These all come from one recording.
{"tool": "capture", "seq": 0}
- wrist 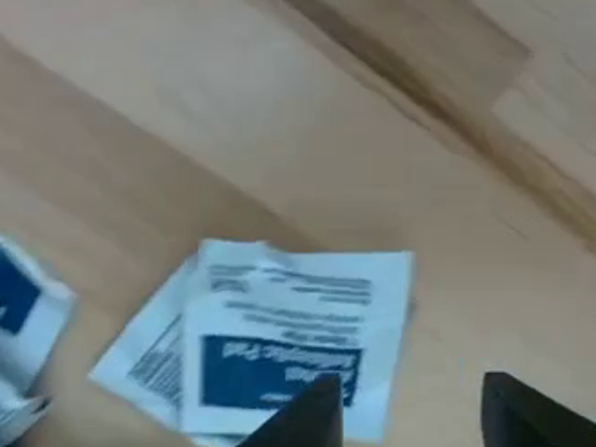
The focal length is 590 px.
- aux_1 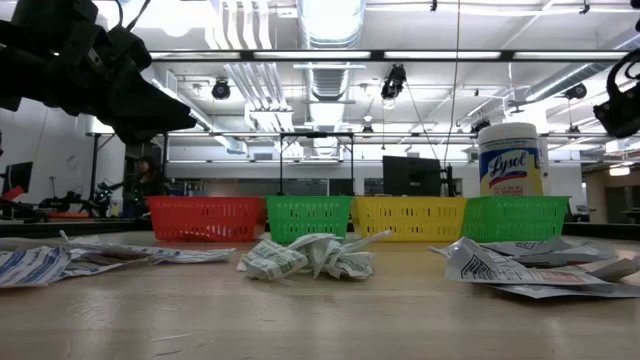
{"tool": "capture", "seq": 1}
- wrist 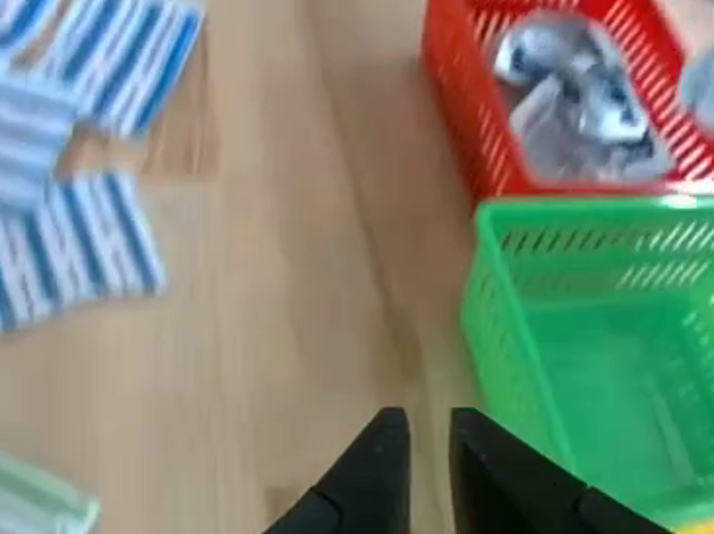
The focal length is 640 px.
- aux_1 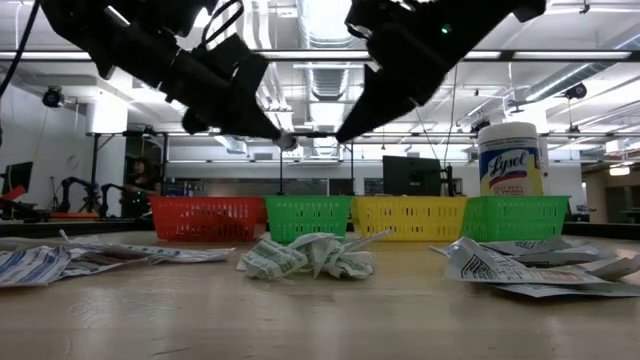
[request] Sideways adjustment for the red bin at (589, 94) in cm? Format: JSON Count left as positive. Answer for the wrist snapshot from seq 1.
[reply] {"left_cm": -7.7}
